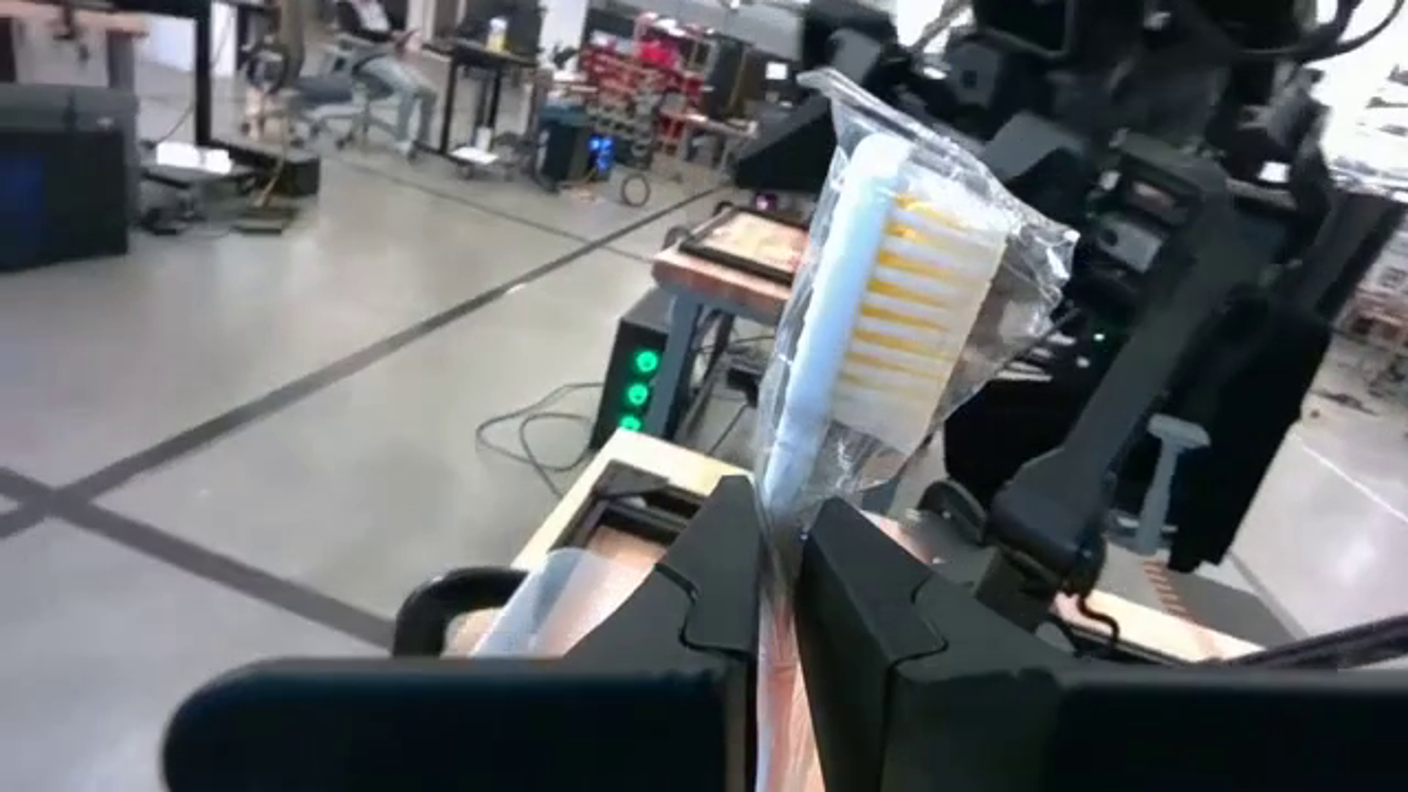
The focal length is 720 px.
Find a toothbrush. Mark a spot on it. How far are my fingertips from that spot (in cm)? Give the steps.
Where the fingertips would meet: at (774, 526), depth ≈ 11.0 cm
Toothbrush: at (911, 249), depth ≈ 8.4 cm
Ahead = object depth - fingertip depth = 8.4 - 11.0 = -2.6 cm
Right of the fingertips ≈ 1.4 cm
Down from the fingertips ≈ -3.7 cm
Distance = √(ahead² + right² + down²) = √((-2.6)² + 1.4² + (-3.7)²) = 4.7 cm
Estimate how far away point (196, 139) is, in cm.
362.0
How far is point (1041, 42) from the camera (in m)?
0.25
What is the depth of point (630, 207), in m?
5.47
